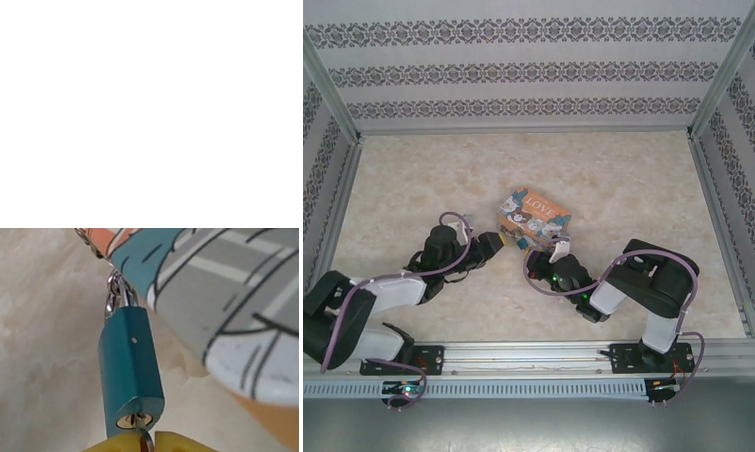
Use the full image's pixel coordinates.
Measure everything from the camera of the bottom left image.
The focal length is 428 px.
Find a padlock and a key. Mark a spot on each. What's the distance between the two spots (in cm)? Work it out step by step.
Padlock: pixel (130, 361), depth ≈ 9.3 cm
Key: pixel (144, 445), depth ≈ 8.3 cm
Gap in the image plane ≈ 1.5 cm
Depth gap = 9.3 - 8.3 = 1.0 cm
Straight-line distance = √(gap in the image plane² + depth gap²) = √(1.5² + 1.0²) = 1.8 cm
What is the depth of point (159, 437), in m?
0.086
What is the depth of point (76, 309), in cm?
27.3
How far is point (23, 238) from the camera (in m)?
0.432
